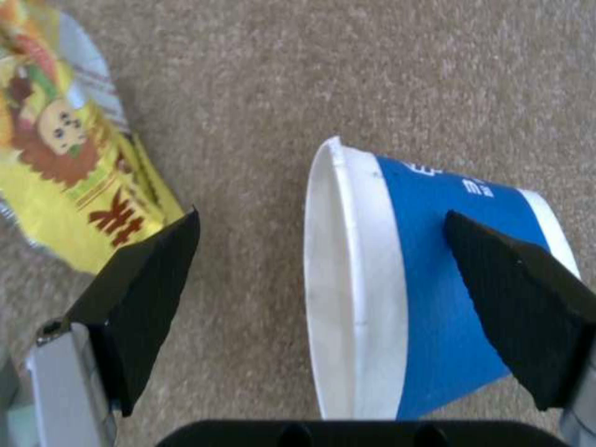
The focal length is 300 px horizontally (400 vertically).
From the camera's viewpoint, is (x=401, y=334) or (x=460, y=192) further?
(x=460, y=192)

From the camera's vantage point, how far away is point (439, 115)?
17.4 centimetres

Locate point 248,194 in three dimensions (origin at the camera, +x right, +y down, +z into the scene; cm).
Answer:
(-2.7, -1.1, 15.3)

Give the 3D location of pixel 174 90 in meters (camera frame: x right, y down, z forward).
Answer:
(-0.064, -0.050, 0.150)

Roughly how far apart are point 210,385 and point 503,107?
20.6 centimetres

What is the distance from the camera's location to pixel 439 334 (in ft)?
0.37

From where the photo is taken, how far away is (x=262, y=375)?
14.9 centimetres

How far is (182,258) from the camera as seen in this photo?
109mm

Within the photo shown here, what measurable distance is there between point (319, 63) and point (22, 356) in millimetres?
178

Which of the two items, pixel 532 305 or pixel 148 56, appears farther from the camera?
pixel 148 56

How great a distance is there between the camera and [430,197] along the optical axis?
4.82 inches

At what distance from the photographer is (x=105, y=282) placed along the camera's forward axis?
0.256ft

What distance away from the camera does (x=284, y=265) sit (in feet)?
0.50

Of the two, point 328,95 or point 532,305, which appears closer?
point 532,305

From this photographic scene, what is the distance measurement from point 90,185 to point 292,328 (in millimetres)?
104

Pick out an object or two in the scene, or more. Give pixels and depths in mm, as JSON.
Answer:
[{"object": "blue cup", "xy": [422, 298], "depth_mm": 110}, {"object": "yellow wrapper", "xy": [68, 180], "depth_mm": 123}]

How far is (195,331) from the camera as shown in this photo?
5.72 inches
